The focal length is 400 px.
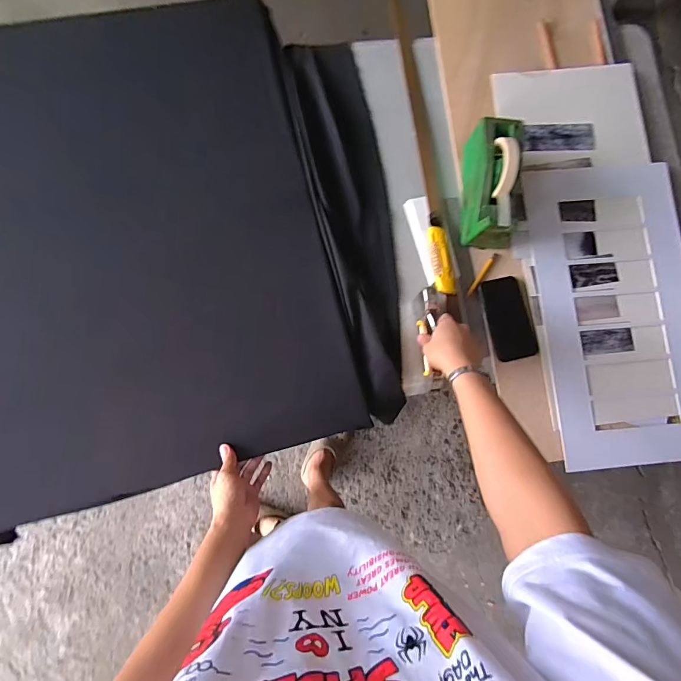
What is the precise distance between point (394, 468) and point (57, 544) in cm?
110.1

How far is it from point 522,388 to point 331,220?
1.489 feet

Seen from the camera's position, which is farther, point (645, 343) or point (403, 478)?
point (403, 478)

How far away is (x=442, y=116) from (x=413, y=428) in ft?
3.24

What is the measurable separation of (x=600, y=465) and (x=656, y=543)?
1.19 metres

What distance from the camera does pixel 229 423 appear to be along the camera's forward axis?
645mm

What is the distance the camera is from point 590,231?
2.529ft

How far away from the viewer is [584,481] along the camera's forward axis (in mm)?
1533

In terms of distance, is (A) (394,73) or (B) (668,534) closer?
(A) (394,73)

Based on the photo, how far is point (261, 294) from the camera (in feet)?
2.23

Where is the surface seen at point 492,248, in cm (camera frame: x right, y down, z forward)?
(28.5, -17.3, 74.9)

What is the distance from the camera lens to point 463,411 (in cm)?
50.3

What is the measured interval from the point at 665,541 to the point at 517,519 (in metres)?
1.61

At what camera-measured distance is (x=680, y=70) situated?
1773 mm

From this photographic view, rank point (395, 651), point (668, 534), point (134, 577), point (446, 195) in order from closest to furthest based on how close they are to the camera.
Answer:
point (395, 651)
point (446, 195)
point (134, 577)
point (668, 534)

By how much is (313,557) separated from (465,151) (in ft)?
2.35

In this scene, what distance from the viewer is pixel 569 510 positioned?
0.38 meters

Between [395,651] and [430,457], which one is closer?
[395,651]

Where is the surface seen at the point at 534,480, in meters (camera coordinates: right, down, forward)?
(0.199, 0.143, 0.408)

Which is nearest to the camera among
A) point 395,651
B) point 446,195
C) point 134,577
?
point 395,651

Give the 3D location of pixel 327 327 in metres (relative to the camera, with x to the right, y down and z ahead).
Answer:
(-0.022, -0.022, 0.680)

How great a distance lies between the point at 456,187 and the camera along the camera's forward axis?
2.478 feet

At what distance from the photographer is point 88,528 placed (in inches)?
49.67
